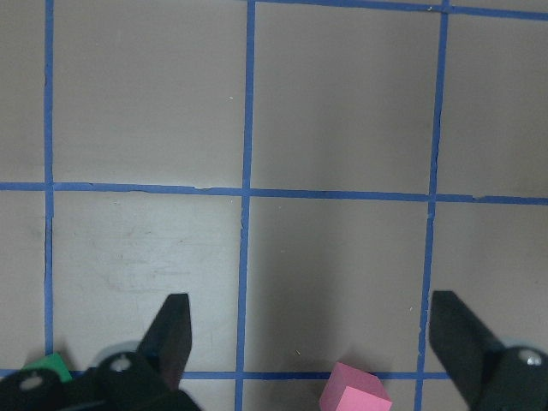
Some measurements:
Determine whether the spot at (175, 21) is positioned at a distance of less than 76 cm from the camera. Yes.
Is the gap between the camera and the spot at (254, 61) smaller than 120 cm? Yes.
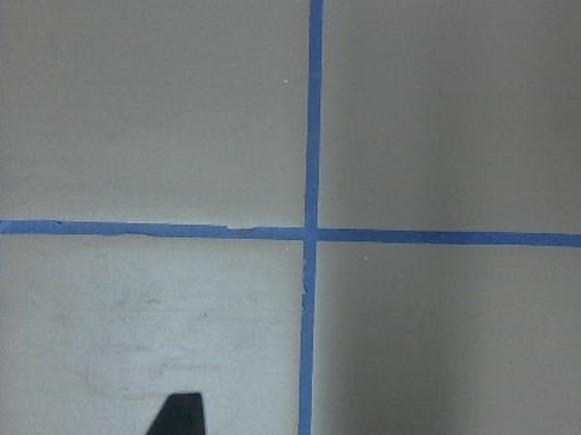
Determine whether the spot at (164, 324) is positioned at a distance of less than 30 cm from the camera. No.
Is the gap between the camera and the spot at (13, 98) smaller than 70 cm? Yes.
